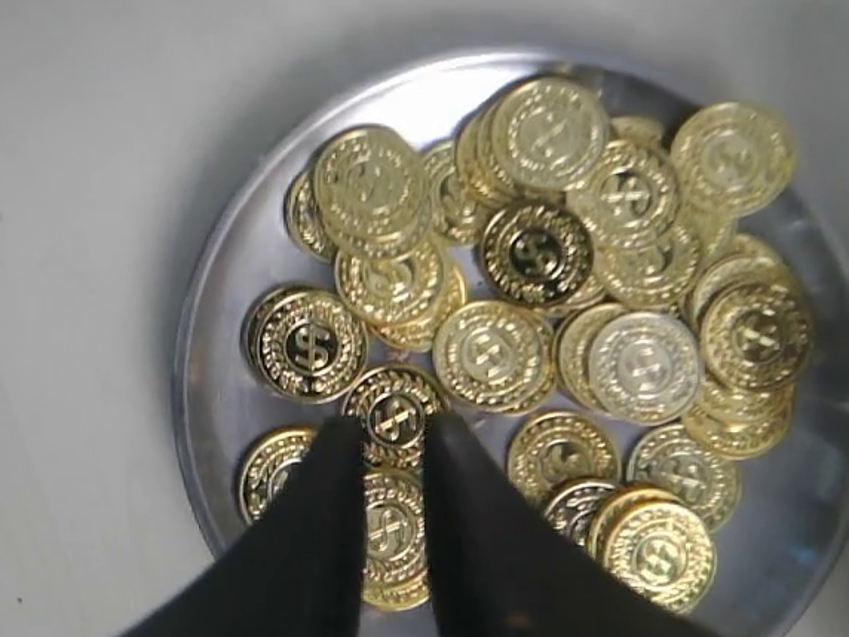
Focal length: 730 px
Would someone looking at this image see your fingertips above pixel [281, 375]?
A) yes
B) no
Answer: B
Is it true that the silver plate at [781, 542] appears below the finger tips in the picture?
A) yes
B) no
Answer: A
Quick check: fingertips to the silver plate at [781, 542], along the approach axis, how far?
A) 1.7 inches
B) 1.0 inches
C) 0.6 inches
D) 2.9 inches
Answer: D
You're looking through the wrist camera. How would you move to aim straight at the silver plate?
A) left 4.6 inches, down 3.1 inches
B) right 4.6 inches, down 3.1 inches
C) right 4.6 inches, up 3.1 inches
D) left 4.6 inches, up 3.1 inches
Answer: B
